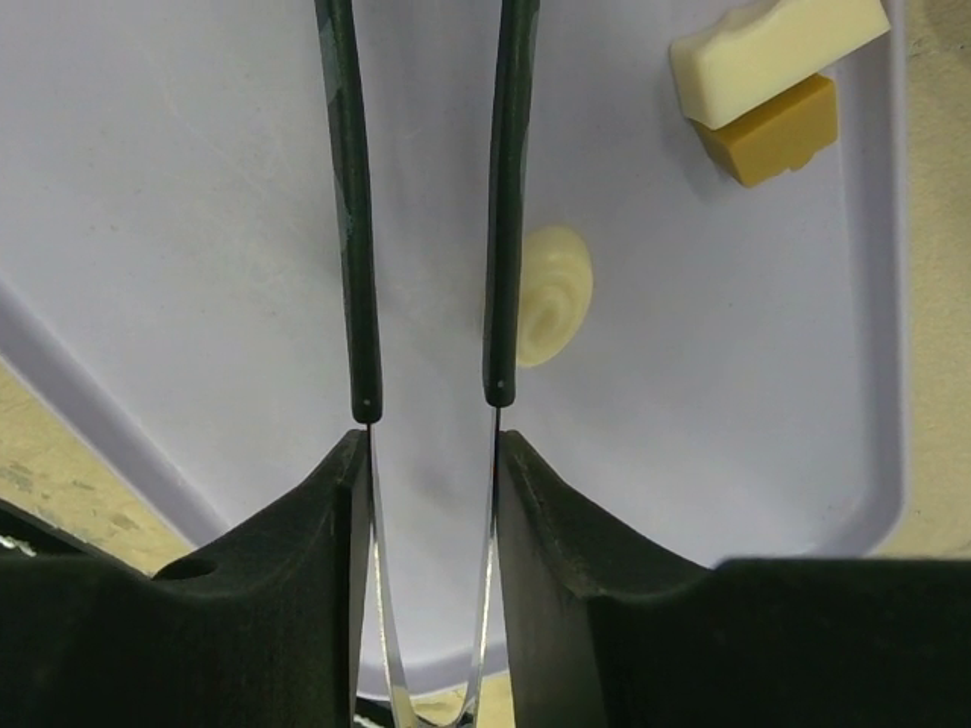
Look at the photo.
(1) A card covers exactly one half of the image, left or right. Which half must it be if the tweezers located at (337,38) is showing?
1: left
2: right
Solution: 2
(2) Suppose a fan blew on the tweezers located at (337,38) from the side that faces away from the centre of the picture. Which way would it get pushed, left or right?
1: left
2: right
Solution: 2
